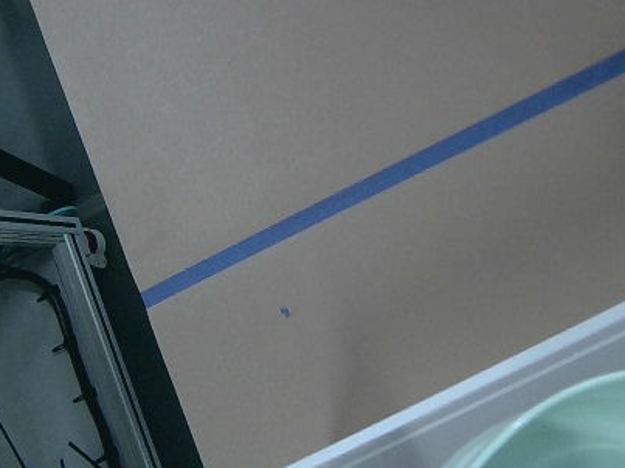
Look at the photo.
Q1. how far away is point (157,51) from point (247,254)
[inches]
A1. 5

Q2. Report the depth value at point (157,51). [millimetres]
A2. 411

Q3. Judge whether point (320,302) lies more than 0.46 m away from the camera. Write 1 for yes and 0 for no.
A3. 0

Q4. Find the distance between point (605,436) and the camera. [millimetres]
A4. 221

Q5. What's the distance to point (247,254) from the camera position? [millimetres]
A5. 384

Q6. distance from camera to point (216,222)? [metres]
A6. 0.39

